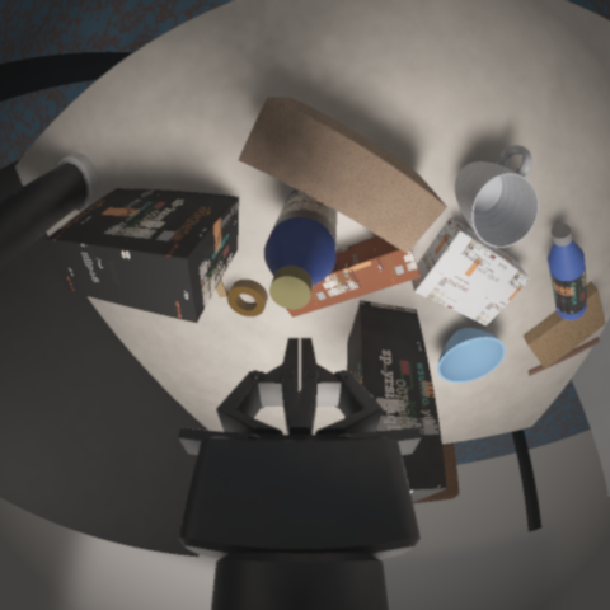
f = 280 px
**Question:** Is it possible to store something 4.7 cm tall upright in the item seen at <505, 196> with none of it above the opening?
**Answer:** yes

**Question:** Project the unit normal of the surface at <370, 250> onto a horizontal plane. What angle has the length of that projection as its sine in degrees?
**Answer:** approx. 90°

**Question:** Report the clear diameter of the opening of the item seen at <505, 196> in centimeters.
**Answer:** approx. 7.7 cm

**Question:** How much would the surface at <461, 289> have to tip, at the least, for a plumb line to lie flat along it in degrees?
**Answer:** approx. 90°

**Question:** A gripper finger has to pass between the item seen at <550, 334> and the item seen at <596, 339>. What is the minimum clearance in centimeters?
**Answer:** approx. 2.2 cm

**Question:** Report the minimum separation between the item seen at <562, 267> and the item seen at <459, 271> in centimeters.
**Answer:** approx. 4.1 cm

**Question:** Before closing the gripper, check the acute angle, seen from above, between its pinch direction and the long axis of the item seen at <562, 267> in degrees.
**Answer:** approx. 46°

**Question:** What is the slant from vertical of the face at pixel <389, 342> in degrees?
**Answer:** approx. 0°

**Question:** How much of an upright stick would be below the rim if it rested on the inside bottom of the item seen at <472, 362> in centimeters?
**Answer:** approx. 5.1 cm

